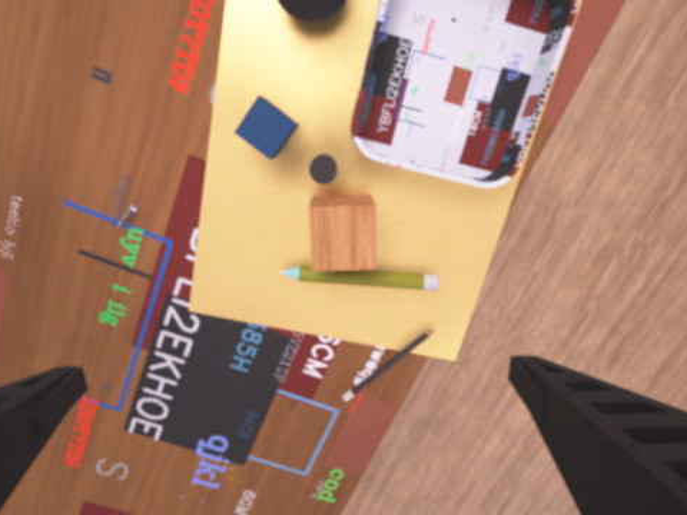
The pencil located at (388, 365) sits 385 millimetres from the camera.
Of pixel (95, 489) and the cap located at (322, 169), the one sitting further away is pixel (95, 489).
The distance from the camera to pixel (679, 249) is 1103 millimetres.
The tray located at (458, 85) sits 313 millimetres from the camera.
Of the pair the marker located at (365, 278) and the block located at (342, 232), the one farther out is the marker.
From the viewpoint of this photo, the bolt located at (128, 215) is 337 millimetres away.
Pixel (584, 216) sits 1069 millimetres from the camera.
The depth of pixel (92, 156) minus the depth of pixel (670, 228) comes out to -756 millimetres.
